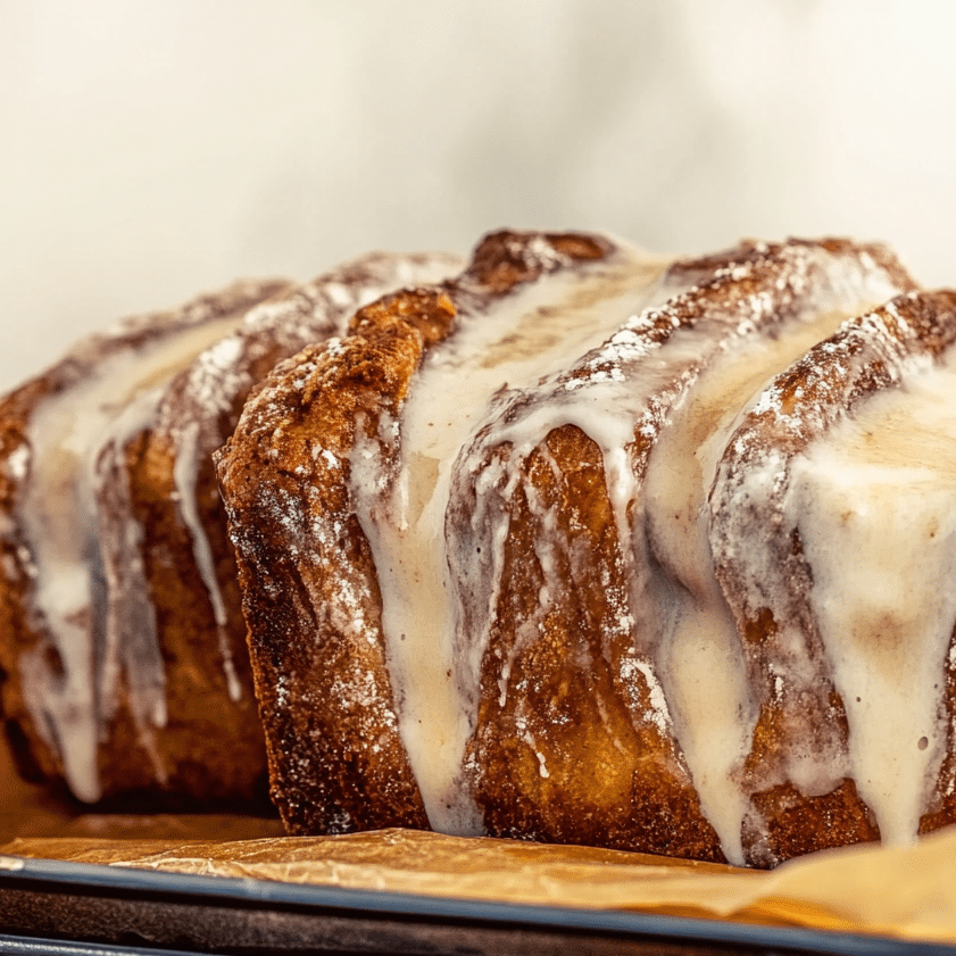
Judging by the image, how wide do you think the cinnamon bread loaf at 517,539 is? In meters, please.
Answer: 0.105 m
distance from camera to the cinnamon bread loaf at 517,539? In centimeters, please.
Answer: 32.8 cm
